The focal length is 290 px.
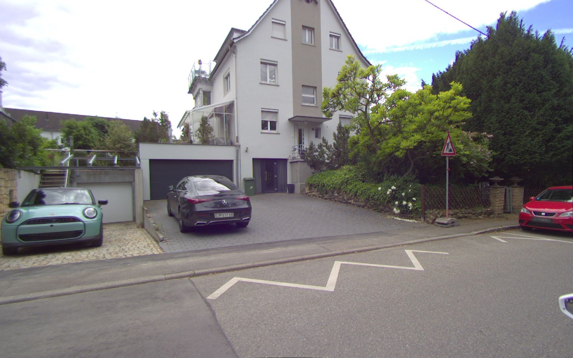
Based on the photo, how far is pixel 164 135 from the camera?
16194 mm

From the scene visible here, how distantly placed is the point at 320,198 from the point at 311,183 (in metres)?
1.80

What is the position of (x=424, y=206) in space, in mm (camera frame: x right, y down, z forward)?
(4714, 861, 10195)

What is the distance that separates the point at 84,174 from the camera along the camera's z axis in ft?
50.1

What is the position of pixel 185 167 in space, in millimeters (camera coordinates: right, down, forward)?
(-5772, -754, 16464)

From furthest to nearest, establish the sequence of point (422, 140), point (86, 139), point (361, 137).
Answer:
point (86, 139), point (361, 137), point (422, 140)

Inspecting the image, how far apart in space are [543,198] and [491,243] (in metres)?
3.92

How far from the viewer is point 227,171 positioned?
57.5 feet

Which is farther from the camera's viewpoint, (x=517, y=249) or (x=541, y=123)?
(x=541, y=123)

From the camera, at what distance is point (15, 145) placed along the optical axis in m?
9.20

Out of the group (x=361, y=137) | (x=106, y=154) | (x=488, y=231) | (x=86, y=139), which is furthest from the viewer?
(x=86, y=139)

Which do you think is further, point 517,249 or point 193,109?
point 193,109

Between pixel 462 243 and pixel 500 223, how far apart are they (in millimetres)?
3861

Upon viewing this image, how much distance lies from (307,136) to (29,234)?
15760 millimetres

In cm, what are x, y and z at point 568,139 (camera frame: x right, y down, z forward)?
(1127, -162, 1184)

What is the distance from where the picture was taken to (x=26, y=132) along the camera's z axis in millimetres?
9667

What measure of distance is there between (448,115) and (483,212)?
4458mm

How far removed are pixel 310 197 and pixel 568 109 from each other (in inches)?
443

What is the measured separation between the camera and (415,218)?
33.3 ft

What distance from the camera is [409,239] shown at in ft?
23.6

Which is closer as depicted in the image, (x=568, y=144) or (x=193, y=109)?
(x=568, y=144)

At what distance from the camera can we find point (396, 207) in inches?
415

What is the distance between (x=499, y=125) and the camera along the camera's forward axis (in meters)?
12.8
